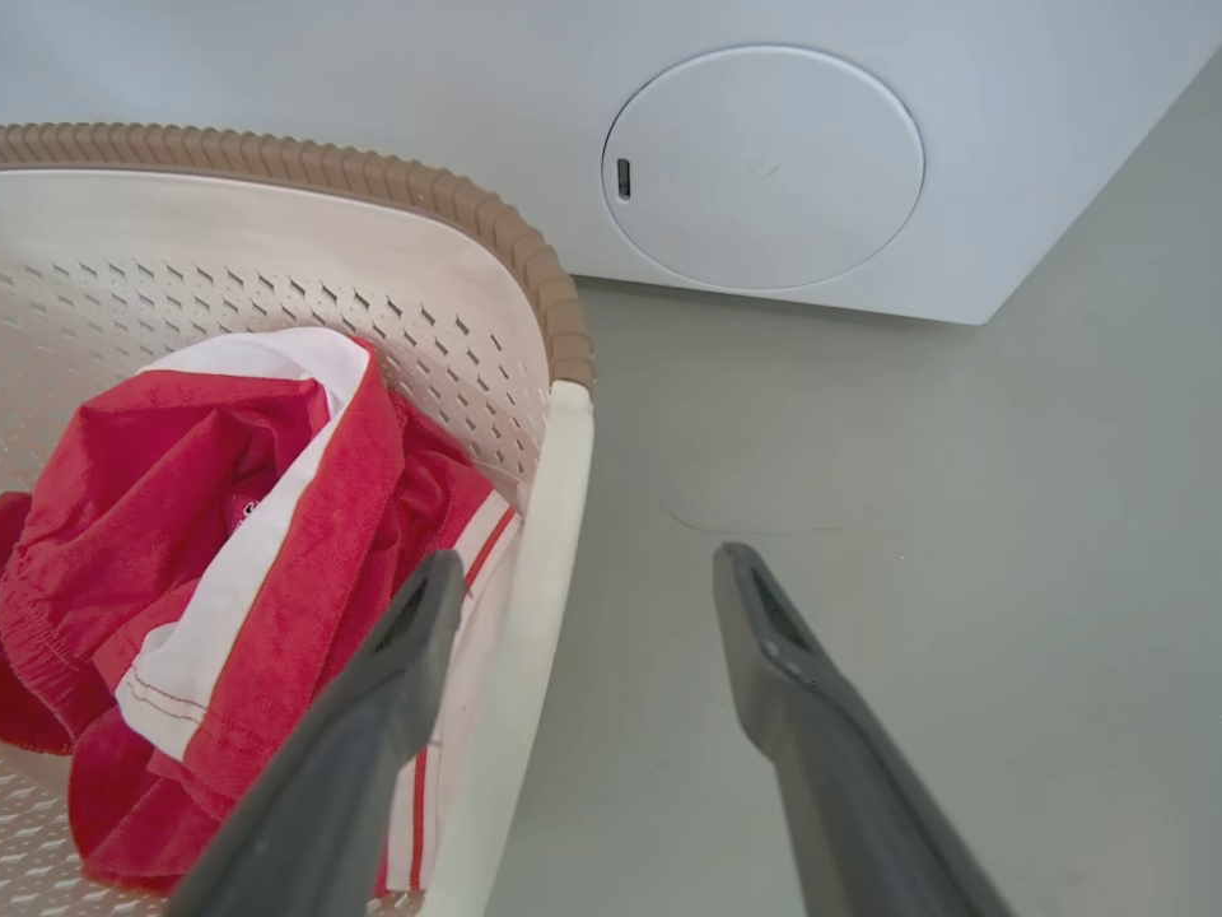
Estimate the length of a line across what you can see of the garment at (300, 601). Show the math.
Real size ≈ 16.4 cm
Opposite edges: (70, 816), (462, 450)
Size in the image = √((462 − 70)² + (816 − 450)²) = 536 px
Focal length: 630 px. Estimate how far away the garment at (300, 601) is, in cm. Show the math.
Depth = focal length × real size / size in the image = 630 × 16.4 / 536 = 19.3 cm
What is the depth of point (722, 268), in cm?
24.6
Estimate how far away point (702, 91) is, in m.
0.176
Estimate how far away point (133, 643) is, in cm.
17.9
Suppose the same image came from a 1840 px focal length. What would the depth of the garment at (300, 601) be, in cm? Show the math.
Depth = focal length × real size / size in the image = 1840 × 16.4 / 536 = 56.3 cm
